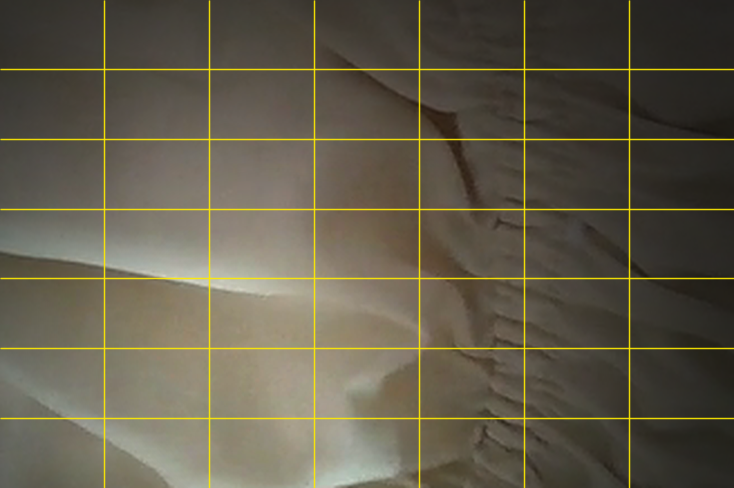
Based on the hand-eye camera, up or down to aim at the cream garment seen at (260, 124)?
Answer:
up
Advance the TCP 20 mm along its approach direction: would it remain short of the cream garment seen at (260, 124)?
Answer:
yes
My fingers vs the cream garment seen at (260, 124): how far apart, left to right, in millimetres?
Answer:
21 mm to the left
